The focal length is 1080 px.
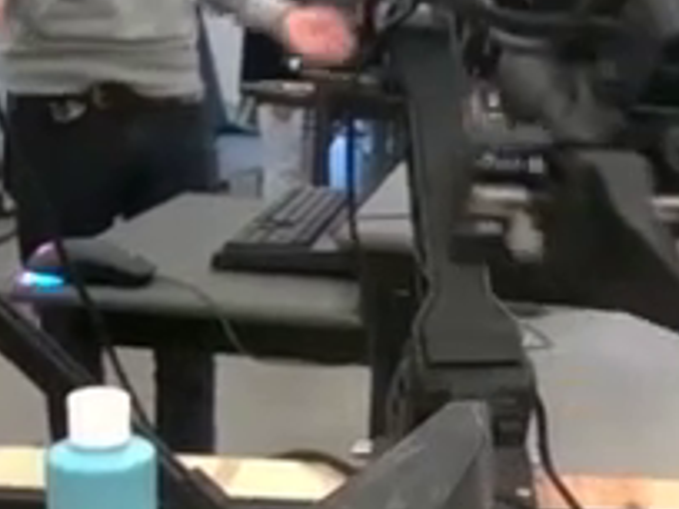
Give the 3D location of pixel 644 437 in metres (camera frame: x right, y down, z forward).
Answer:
(0.944, 0.567, 3.228)

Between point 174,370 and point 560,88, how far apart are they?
29.33 inches

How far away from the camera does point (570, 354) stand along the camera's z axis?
4.016m

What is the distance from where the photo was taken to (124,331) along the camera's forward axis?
3.674ft

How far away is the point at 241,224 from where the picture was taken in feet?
4.780

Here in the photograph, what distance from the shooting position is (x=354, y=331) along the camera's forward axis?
109.3cm

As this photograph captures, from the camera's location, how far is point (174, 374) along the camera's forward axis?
1131mm

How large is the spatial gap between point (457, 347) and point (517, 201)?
27.8cm

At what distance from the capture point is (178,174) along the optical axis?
194.6cm

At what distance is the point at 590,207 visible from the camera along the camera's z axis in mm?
386

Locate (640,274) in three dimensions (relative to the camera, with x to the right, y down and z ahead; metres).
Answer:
(0.108, 0.007, 0.375)

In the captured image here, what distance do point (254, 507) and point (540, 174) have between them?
0.430 metres

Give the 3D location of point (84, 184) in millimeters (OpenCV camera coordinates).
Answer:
(-395, -109, 1902)

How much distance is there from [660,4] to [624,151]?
58 millimetres

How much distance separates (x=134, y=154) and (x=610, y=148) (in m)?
1.554

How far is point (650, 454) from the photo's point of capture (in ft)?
10.114

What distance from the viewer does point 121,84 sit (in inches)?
73.69
